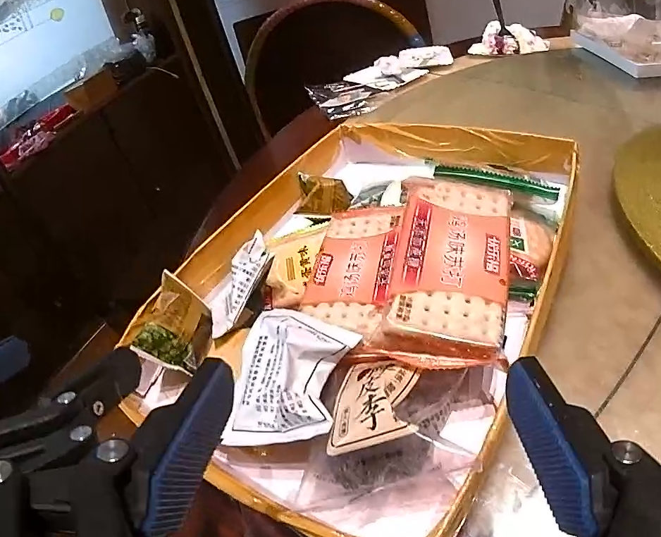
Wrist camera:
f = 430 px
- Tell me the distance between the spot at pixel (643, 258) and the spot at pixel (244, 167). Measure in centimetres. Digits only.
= 49.8
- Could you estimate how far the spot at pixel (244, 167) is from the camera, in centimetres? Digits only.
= 58.8
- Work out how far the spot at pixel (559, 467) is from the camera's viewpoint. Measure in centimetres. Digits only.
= 7.6
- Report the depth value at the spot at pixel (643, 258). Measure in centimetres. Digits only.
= 27.3
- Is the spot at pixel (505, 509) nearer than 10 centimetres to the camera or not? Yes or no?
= No.
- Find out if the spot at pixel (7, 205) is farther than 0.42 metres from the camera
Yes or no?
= Yes.
